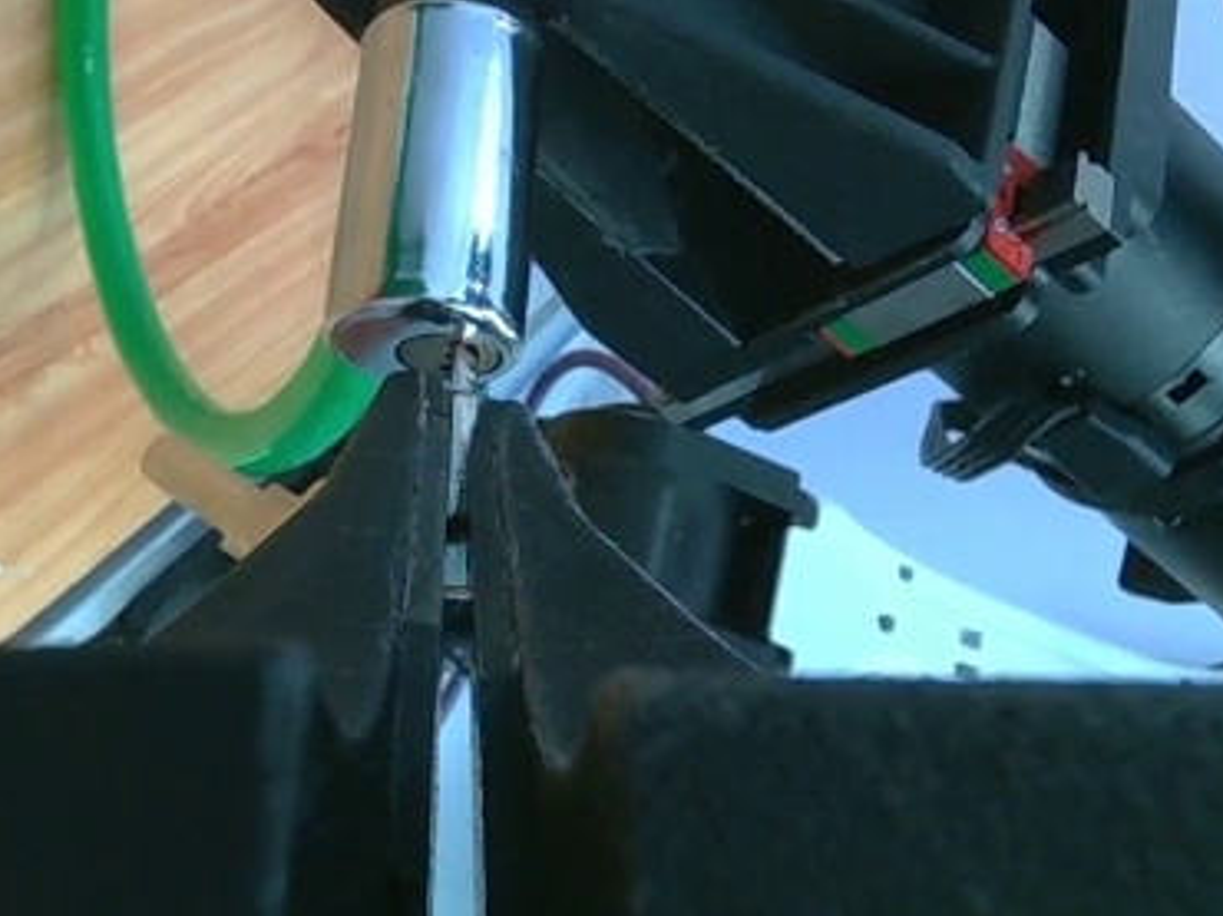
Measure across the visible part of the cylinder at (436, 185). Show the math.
Real size ≈ 1.9 cm
Edges: (345, 180), (523, 191)
Size in pixels = √((523 − 345)² + (191 − 180)²) = 178 px
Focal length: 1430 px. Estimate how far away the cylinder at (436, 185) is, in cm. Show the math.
Depth = focal length × real size / size in pixels = 1430 × 1.9 / 178 = 15.3 cm
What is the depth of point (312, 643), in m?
0.080
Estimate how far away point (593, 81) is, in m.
0.187
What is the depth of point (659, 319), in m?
0.200
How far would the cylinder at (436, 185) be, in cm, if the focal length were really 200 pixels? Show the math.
Depth = focal length × real size / size in pixels = 200 × 1.9 / 178 = 2.1 cm
